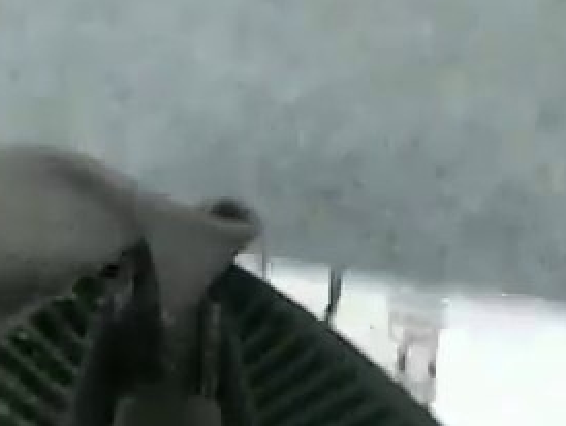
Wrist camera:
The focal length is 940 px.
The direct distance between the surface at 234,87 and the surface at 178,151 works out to 0.030 metres.
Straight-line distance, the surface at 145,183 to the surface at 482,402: 0.124 metres.
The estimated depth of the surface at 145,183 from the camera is 0.304 metres.
